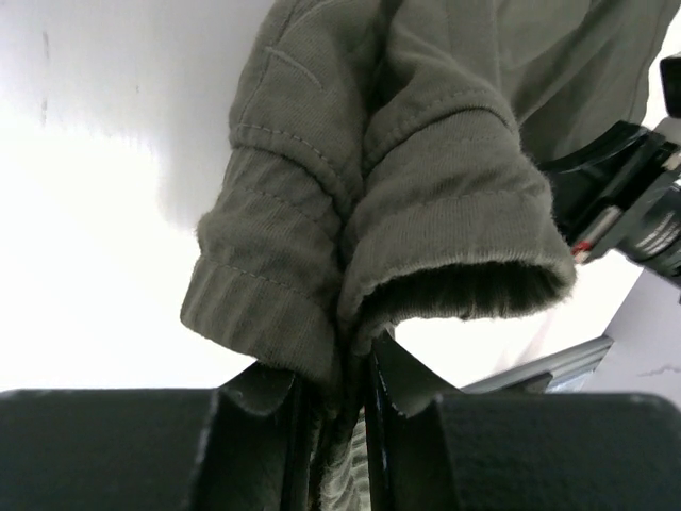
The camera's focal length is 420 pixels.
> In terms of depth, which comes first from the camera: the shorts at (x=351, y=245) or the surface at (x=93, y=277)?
the shorts at (x=351, y=245)
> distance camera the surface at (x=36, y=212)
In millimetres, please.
193 millimetres
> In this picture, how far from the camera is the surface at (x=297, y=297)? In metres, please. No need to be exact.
0.10 metres
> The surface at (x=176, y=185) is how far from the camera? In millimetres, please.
219 millimetres
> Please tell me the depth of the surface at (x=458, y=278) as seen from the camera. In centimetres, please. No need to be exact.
11 centimetres
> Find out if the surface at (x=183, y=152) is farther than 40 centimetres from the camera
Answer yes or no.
no
